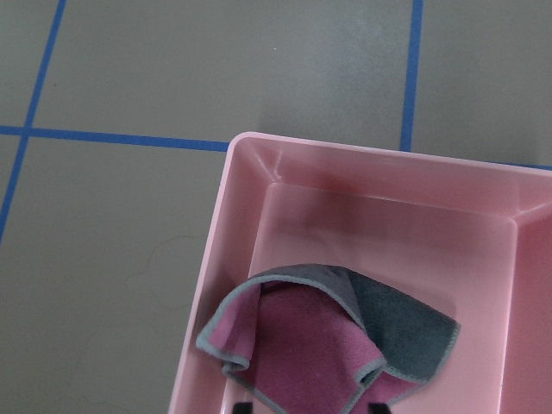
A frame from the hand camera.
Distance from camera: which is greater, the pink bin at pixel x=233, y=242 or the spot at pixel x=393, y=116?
the spot at pixel x=393, y=116
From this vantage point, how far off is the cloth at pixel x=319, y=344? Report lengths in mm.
about 327 millimeters
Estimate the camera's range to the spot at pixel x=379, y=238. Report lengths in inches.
about 14.1 inches
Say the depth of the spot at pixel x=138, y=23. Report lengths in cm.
about 44.5 centimeters
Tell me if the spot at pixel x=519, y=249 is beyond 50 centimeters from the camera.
no
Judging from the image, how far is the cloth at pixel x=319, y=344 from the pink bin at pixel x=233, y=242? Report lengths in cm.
about 11.0 centimeters
